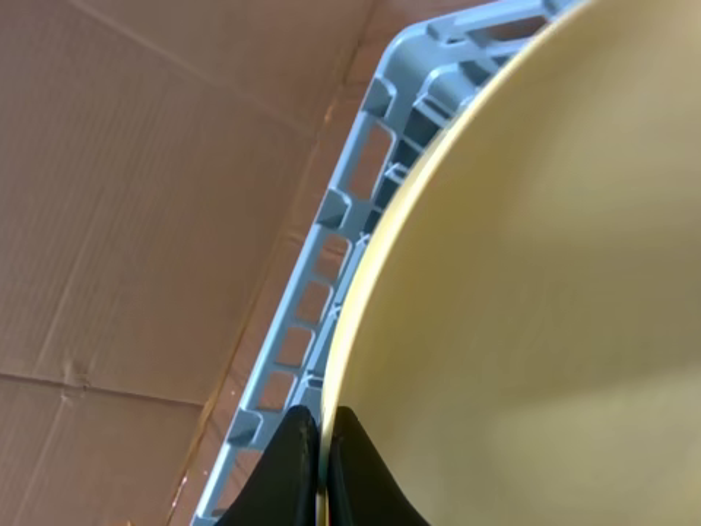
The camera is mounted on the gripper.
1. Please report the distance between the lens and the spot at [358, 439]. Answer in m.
The depth of the spot at [358, 439] is 0.078 metres.
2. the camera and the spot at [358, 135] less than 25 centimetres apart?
no
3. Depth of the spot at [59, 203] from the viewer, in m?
The camera is separated from the spot at [59, 203] by 0.465 metres.
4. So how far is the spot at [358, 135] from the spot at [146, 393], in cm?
The vector from the spot at [358, 135] to the spot at [146, 393] has a length of 41.3 centimetres.
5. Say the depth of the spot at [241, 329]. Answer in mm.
Along the camera's viewing axis, the spot at [241, 329] is 621 millimetres out.
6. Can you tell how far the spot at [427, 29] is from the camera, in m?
The camera is separated from the spot at [427, 29] by 0.351 metres.
